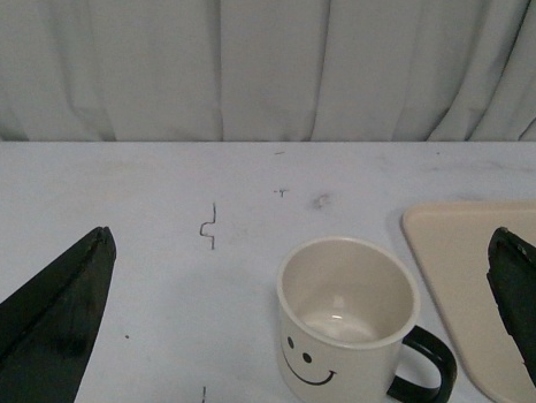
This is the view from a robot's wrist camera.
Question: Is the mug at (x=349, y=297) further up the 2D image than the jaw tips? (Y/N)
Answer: N.

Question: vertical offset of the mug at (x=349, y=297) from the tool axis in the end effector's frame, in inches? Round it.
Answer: Down by 9 in.

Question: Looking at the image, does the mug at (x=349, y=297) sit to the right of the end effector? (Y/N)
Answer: Y

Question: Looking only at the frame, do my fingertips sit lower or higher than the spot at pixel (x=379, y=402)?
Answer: Higher.

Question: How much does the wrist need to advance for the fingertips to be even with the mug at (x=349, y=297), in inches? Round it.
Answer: Approximately 7 in.

